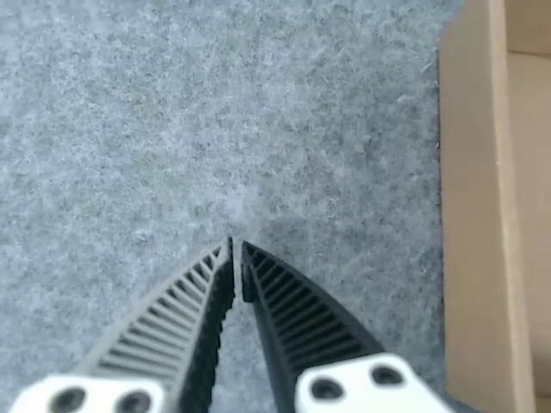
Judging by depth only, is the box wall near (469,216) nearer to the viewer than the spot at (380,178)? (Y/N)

Y

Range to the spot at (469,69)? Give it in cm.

13.8 cm

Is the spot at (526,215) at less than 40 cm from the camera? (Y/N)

Y

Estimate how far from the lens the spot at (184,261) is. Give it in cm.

15.4 cm

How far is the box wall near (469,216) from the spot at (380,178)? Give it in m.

0.041 m

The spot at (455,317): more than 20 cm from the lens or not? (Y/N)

N

